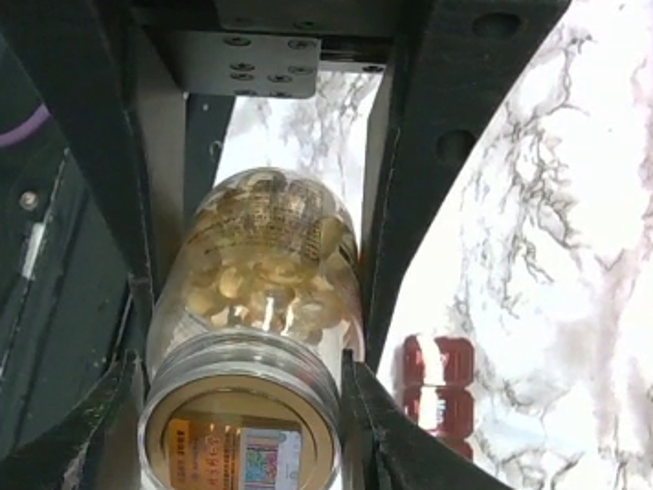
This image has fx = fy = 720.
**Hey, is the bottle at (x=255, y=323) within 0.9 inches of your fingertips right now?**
yes

